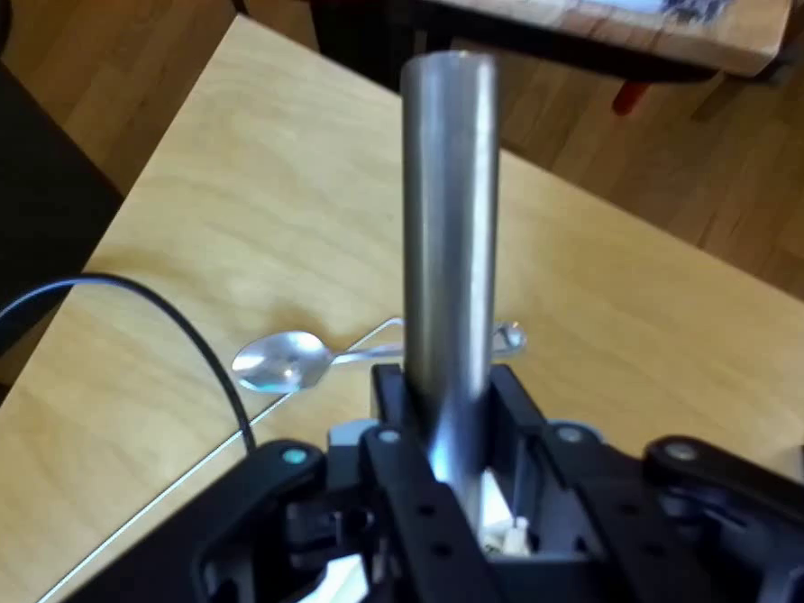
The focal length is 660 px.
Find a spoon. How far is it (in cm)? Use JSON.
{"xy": [283, 361], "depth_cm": 43.6}
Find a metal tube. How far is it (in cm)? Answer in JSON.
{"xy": [448, 77], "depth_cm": 12.6}
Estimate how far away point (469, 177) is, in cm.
13.2
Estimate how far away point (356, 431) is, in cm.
14.1
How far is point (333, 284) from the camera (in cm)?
45.5
